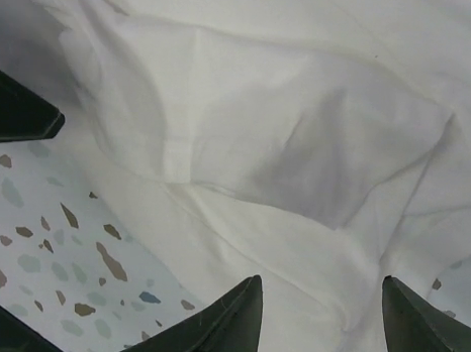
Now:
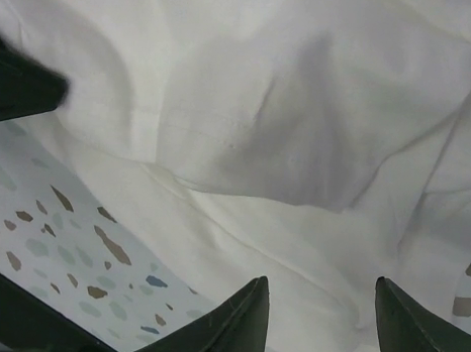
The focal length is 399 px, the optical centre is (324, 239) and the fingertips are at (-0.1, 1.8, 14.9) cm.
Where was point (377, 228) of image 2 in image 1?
[364, 244]
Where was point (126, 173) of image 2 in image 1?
[145, 193]
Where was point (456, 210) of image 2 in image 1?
[426, 229]
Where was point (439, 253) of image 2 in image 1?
[411, 269]
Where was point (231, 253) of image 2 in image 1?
[235, 266]
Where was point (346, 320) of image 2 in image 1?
[334, 326]
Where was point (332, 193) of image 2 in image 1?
[331, 211]
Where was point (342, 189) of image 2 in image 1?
[339, 208]
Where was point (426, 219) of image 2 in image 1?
[403, 237]
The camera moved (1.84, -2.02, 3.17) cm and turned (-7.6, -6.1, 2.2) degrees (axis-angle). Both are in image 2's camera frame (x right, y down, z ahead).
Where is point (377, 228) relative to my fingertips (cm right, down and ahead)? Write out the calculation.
In image 1: (364, 244)
Lens distortion: small
Corrected for the turn = (364, 244) rotated by (7.6, 6.1, -2.2) degrees = (407, 188)
Disparity in y = 188 − 228 = -40 px
Pixels from centre = 188 − 239 = -51 px
Depth = (focal length × move down − pixels from centre × move ahead) / disparity = (399 × (-2.02) − (-51) × 3.17) / (-40) = (-805.98 − (-161.67)) / (-40) = -644.31 / (-40) = 16.1 cm
Right of the camera = (x − centre x) × depth / focal length = (377 − 324) × 16.1 / 399 = 2.1 cm
Down from the camera = (y − centre y) × depth / focal length = (228 − 239) × 16.1 / 399 = -0.4 cm
From the fingertips = (right, down, depth) − fingertips = (2.1, -0.4, 16.1) − (-0.1, 1.8, 14.9) = (2.2, -2.2, 1.2) cm
Would the fingertips close on that exact spot? no
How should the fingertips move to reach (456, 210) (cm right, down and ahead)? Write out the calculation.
In image 1: (426, 229)
Lens distortion: small
Corrected for the turn = (426, 229) rotated by (7.6, 6.1, -2.2) degrees = (473, 169)
Disparity in y = 169 − 210 = -41 px
Pixels from centre = 169 − 239 = -70 px
Depth = (focal length × move down − pixels from centre × move ahead) / disparity = (399 × (-2.02) − (-70) × 3.17) / (-41) = (-805.98 − (-221.9)) / (-41) = -584.08 / (-41) = 14.2 cm
Right of the camera = (x − centre x) × depth / focal length = (456 − 324) × 14.2 / 399 = 4.7 cm
Down from the camera = (y − centre y) × depth / focal length = (210 − 239) × 14.2 / 399 = -1.0 cm
From the fingertips = (right, down, depth) − fingertips = (4.7, -1.0, 14.2) − (-0.1, 1.8, 14.9) = (4.8, -2.8, -0.7) cm
Would the fingertips close on that exact spot? no
